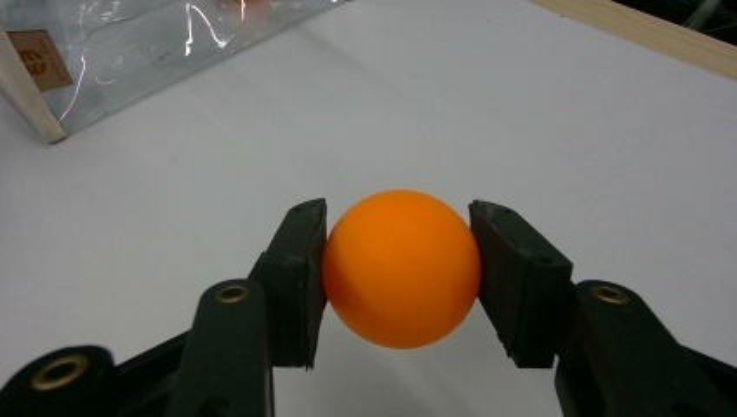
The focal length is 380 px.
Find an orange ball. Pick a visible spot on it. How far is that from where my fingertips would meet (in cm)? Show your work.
Where the fingertips would meet: pixel (397, 230), depth ≈ 11.2 cm
Orange ball: pixel (400, 258), depth ≈ 7.5 cm
Forward = object depth − fingertip depth = 7.5 − 11.2 = -3.7 cm
Right of the fingertips ≈ -0.2 cm
Down from the fingertips ≈ 0.3 cm
Distance = √(forward² + right² + down²) = √((-3.7)² + (-0.2)² + 0.3²) = 3.7 cm
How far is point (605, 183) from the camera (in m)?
0.199
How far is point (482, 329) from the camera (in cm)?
15.6
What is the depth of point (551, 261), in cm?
7.0
